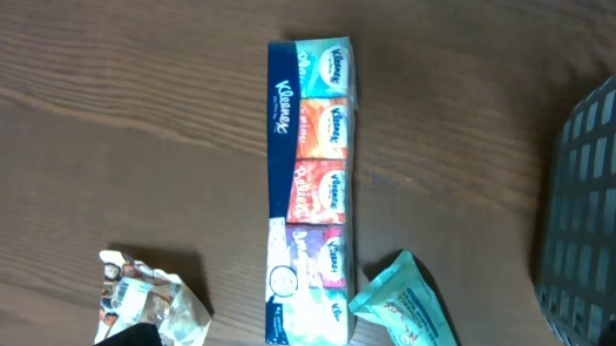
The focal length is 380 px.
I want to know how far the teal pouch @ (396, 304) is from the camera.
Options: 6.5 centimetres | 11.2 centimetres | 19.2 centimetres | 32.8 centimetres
32.8 centimetres
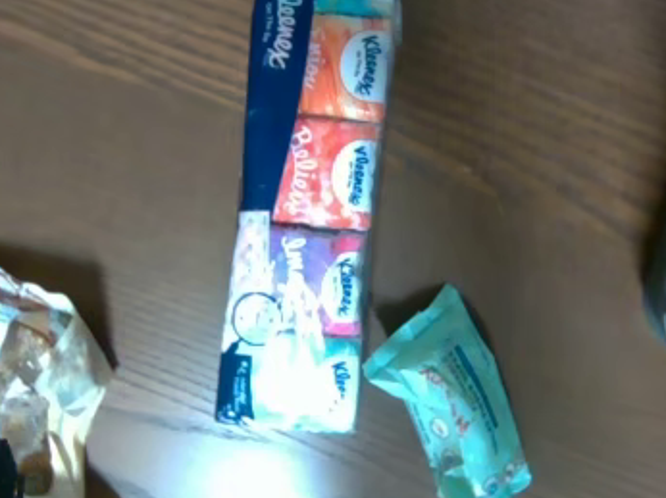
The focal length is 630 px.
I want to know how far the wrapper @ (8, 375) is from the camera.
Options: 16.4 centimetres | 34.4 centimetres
34.4 centimetres
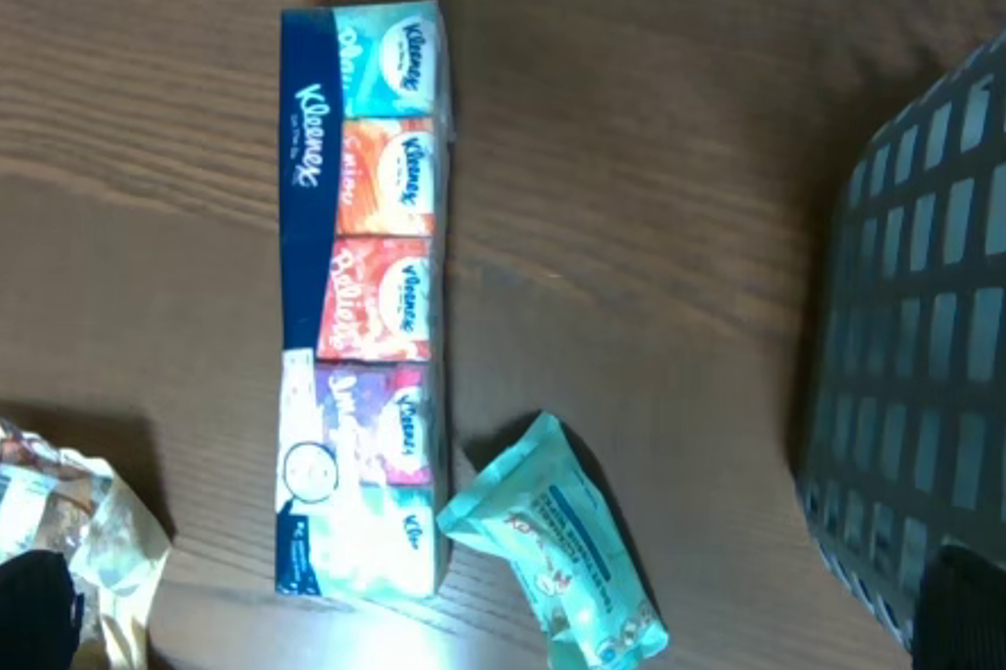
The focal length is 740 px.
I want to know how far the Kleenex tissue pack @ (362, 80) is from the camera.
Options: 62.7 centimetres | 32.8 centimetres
32.8 centimetres
